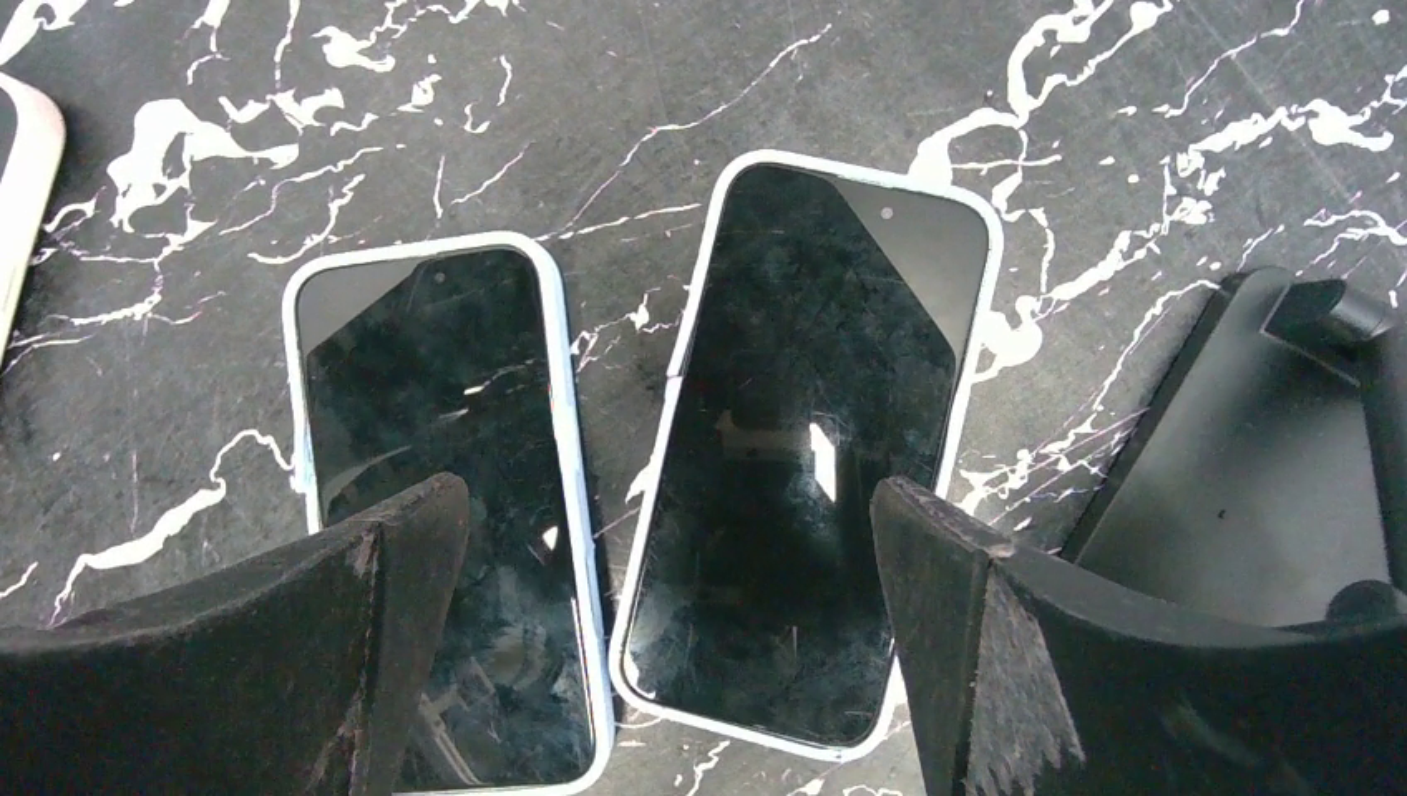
Would you mind estimating how wide the phone at (818, 380) is? No need to be exact. Write numbers in words. Answer: Eight centimetres.
From end to end, how long is the phone at (818, 380)? No need to be exact. Write numbers in words. Answer: Fifteen centimetres.
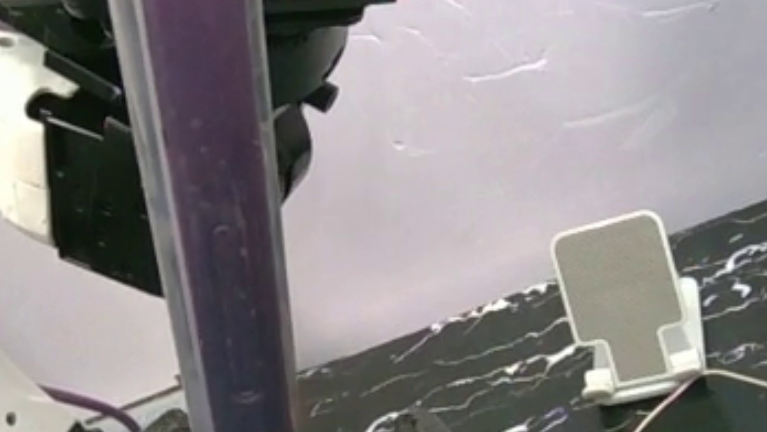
Would you mind estimating how wide the phone stand at (633, 303) is? No need to be exact. Write numbers in words. Answer: Seven centimetres.
From end to end, how long is the phone stand at (633, 303)? No need to be exact. Write numbers in words. Answer: Ten centimetres.
